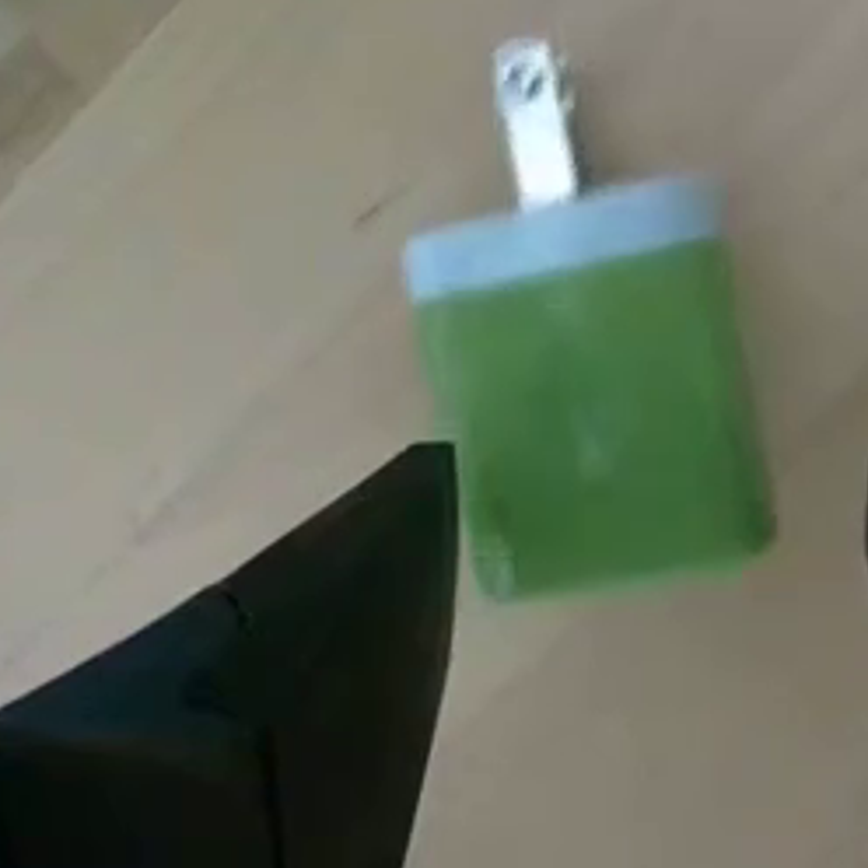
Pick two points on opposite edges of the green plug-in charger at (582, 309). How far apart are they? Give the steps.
True span: about 3.2 cm
Opposite edges: (421, 338), (731, 284)
Span in the image = sqrt((731 - 421)^2 + (338 - 284)^2) = 315 px
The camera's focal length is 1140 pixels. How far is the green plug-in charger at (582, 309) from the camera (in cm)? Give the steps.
Distance = focal length * true span / span in the image = 1140 * 3.2 / 315 = 11.6 cm
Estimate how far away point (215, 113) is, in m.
0.152
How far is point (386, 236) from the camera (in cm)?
14.9
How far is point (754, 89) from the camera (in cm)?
14.1
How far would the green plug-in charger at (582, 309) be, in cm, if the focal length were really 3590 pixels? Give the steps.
Distance = focal length * true span / span in the image = 3590 * 3.2 / 315 = 36.5 cm
